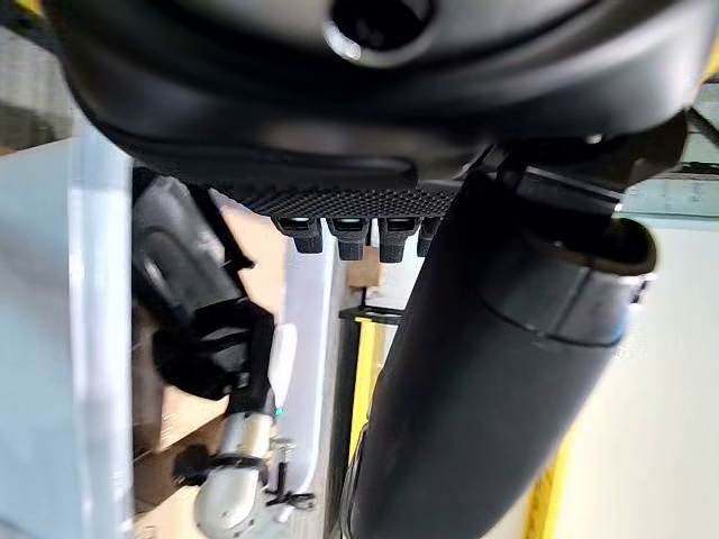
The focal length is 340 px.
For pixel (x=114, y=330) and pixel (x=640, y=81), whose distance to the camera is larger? pixel (x=114, y=330)
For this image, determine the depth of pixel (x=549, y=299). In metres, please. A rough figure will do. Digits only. 0.05
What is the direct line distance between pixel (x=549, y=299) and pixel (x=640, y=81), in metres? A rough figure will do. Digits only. 0.03
